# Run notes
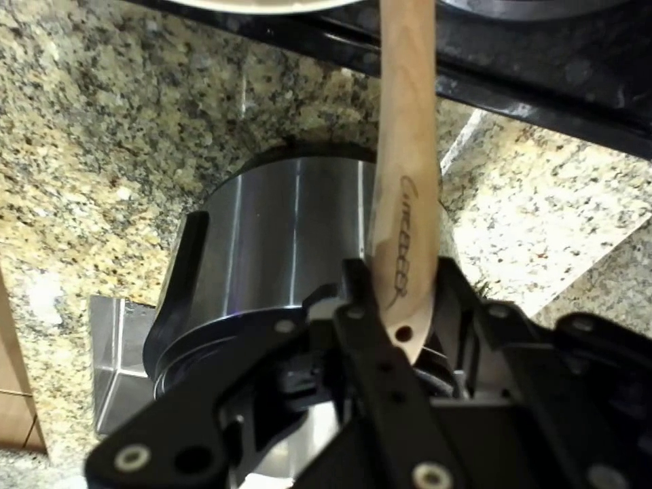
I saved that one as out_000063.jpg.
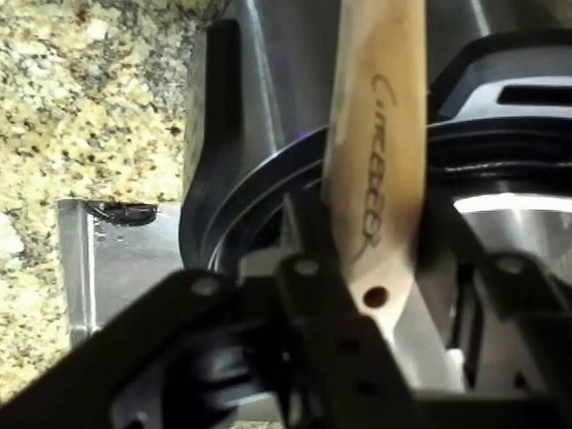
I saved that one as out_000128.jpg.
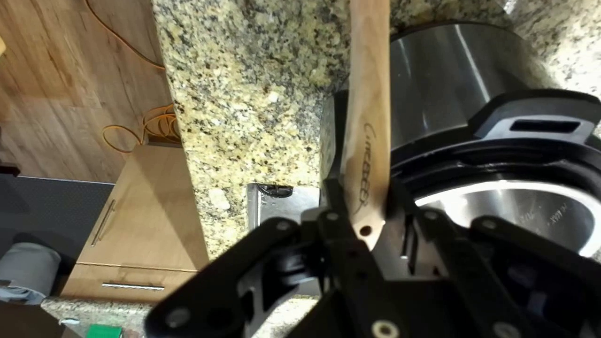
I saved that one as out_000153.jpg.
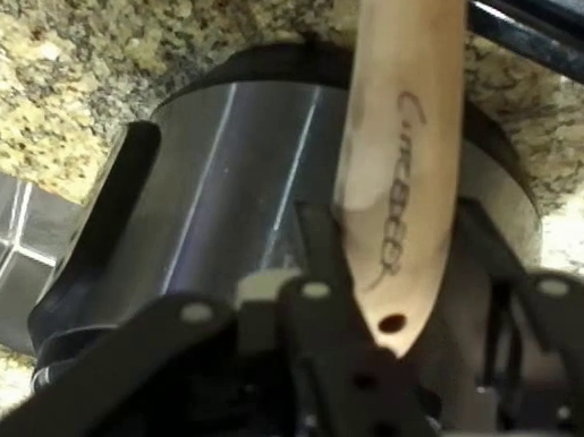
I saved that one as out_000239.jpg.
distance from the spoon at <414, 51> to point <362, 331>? Approx. 0.065 m
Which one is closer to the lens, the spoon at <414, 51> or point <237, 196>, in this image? The spoon at <414, 51>
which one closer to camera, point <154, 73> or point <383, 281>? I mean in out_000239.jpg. Point <383, 281>
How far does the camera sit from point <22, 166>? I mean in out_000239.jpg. Approx. 0.626 m
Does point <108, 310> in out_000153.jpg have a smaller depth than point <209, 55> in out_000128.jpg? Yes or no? No
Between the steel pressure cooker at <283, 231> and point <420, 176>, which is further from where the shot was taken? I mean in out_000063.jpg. The steel pressure cooker at <283, 231>
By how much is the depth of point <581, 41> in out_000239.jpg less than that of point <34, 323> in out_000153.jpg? 2.240 m
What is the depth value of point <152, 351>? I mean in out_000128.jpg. Approx. 0.103 m
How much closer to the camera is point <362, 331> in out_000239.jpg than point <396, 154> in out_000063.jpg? 0.046 m
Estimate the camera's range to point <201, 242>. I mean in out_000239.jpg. Approx. 0.356 m
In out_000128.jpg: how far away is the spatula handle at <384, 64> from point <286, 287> Approx. 0.064 m
